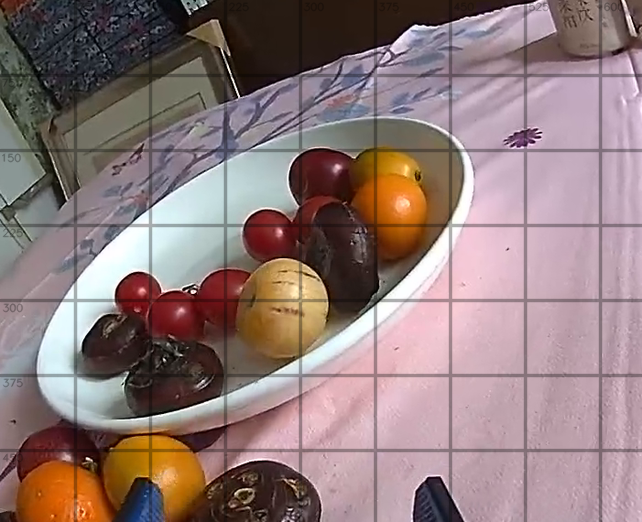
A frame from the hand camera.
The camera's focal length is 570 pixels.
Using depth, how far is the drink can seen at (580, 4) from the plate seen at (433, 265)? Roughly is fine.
approximately 324mm
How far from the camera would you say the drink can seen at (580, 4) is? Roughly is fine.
approximately 387mm
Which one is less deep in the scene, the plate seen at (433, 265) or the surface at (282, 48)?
the plate seen at (433, 265)
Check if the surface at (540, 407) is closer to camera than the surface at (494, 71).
yes
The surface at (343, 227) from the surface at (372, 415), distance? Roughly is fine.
approximately 79mm
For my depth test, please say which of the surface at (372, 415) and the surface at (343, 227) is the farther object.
the surface at (343, 227)
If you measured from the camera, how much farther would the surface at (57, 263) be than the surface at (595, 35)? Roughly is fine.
approximately 129mm
